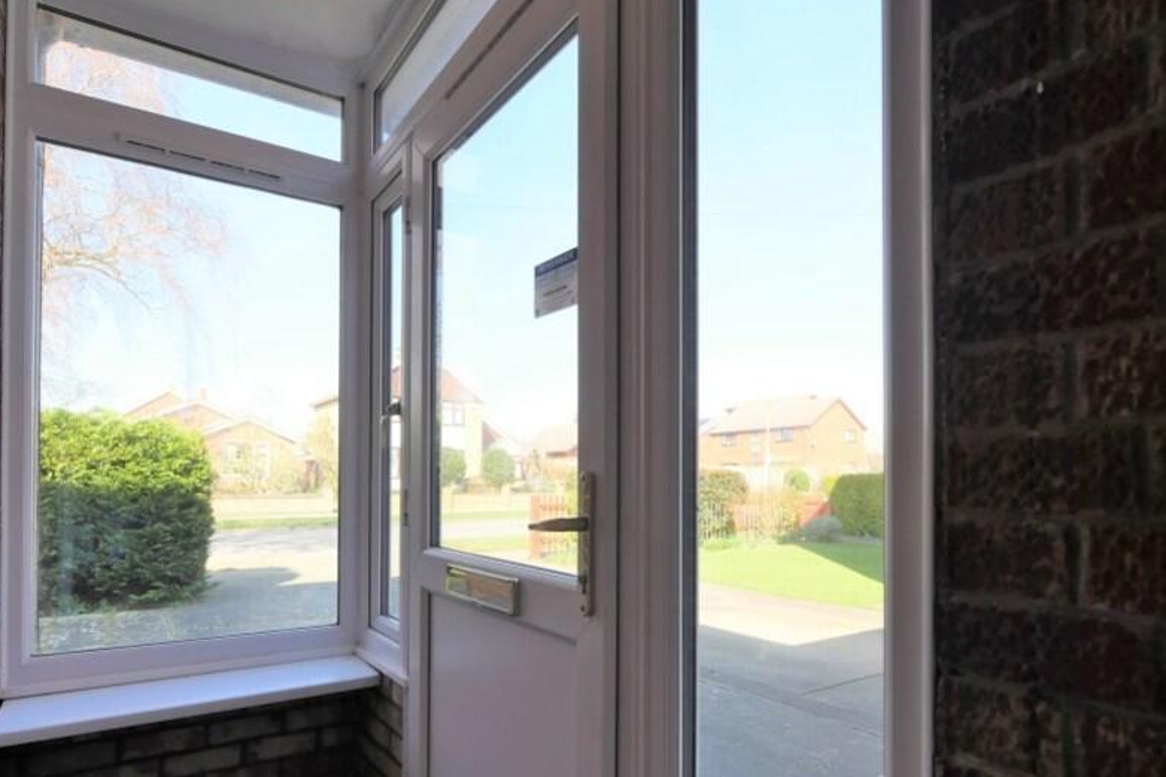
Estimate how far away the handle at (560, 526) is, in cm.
105.2
